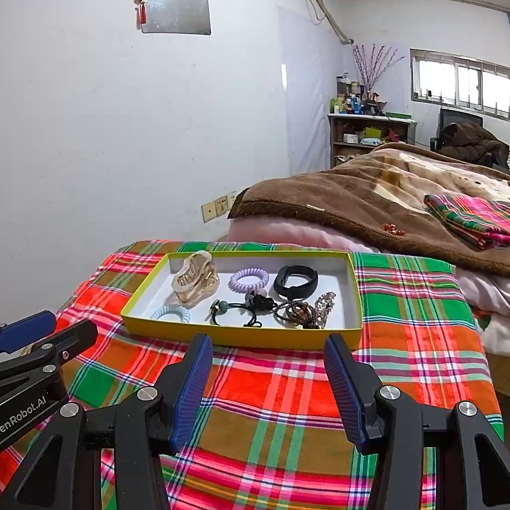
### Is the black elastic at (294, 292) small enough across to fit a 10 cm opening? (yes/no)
yes

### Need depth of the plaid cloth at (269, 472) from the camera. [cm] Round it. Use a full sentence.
The scene depth at the plaid cloth at (269, 472) is 17 cm.

